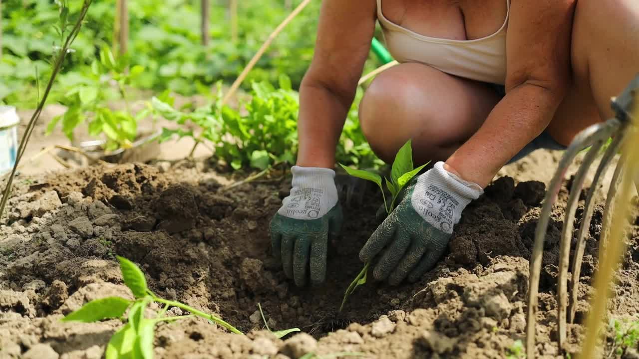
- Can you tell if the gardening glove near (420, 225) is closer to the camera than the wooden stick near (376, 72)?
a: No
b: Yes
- b
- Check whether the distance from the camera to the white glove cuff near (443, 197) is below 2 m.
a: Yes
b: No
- a
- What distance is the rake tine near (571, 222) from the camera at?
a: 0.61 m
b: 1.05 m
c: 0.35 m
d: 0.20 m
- b
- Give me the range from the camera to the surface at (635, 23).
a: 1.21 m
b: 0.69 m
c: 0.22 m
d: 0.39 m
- a
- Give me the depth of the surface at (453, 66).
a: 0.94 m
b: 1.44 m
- b
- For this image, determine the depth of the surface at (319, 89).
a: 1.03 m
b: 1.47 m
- b
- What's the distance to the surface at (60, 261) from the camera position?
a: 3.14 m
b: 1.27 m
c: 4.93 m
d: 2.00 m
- b
